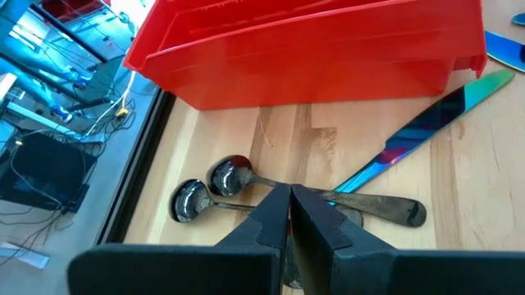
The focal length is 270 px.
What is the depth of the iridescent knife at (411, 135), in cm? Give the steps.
Physical size ≈ 16.0 cm
Edge pixels: (336, 190), (502, 70)
Apparent size = √((502 - 336)² + (190 - 70)²) = 205 px
Depth = focal length × physical size / apparent size = 270 × 16.0 / 205 = 21.1 cm
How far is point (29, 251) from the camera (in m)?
2.067
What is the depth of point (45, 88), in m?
2.565
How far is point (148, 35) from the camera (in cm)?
28.3
